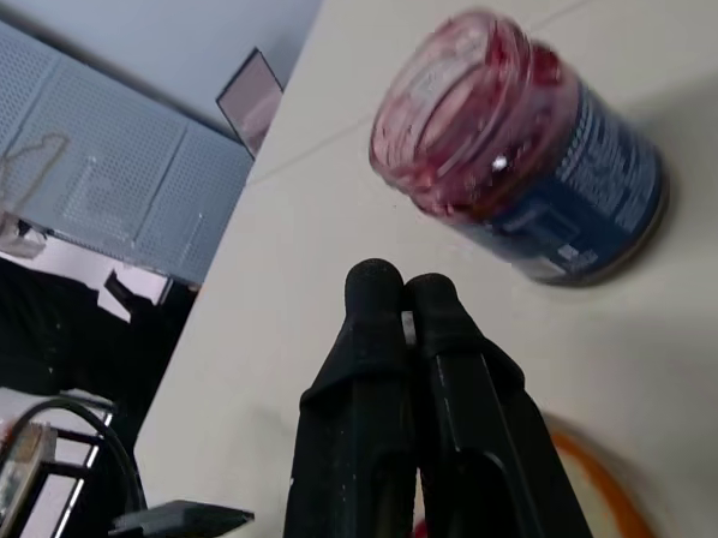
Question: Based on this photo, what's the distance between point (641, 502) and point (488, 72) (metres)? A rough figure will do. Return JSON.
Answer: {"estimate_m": 0.12}

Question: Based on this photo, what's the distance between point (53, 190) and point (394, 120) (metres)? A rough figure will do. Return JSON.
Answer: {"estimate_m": 1.42}

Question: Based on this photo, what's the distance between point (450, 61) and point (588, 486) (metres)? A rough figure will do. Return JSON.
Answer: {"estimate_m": 0.12}

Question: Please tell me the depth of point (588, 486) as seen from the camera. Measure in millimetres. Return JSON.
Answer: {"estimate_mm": 121}

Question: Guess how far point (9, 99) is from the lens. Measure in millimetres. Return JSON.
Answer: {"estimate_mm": 1204}

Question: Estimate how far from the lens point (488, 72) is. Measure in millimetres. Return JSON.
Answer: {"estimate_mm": 114}

